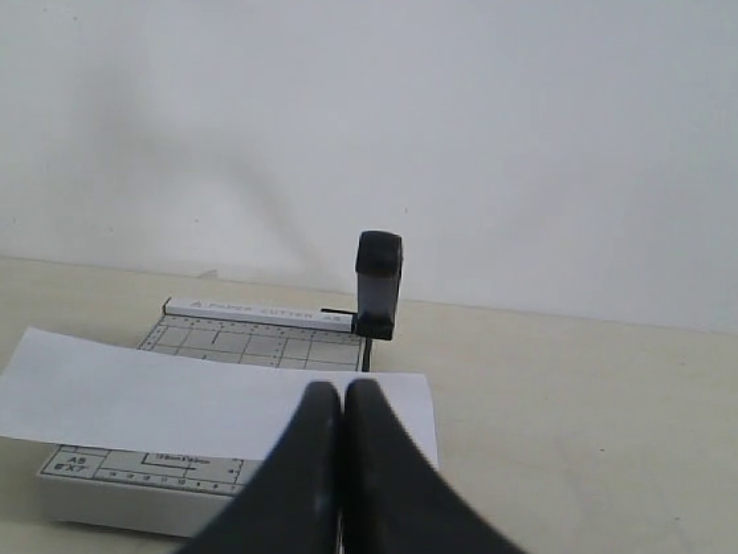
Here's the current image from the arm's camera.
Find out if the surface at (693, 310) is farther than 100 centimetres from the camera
No
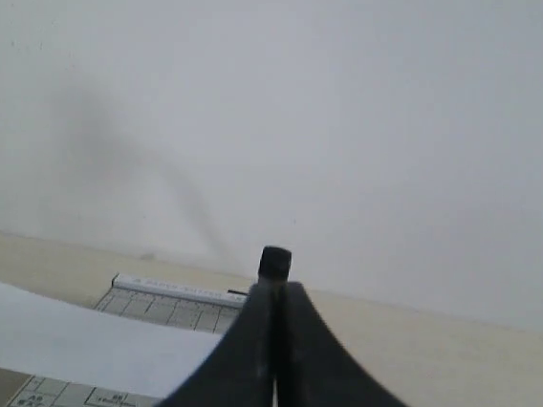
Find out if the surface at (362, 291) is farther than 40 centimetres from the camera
Yes
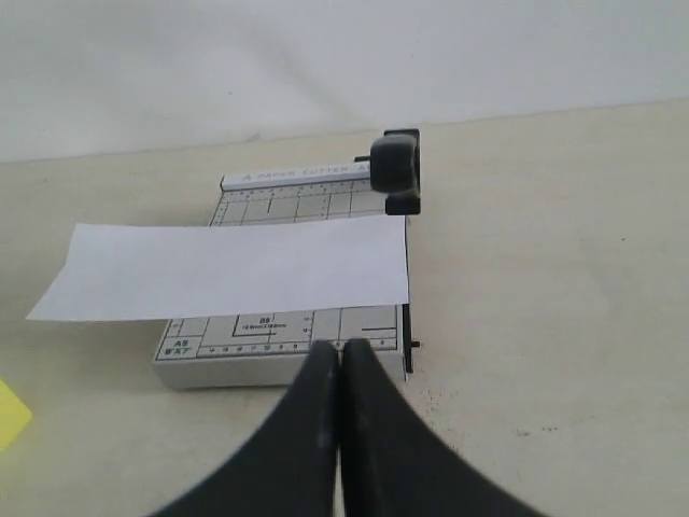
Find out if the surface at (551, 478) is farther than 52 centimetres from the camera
No
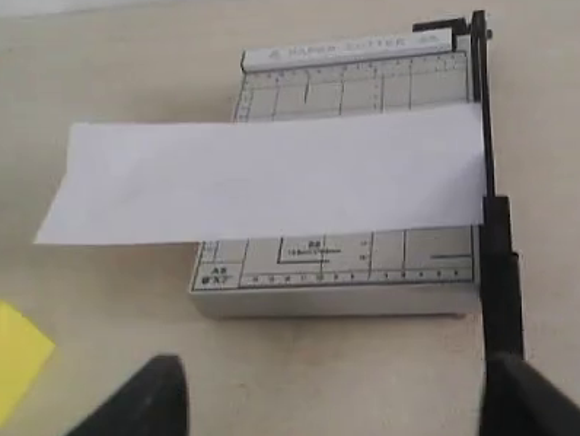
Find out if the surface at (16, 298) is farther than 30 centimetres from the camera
Yes
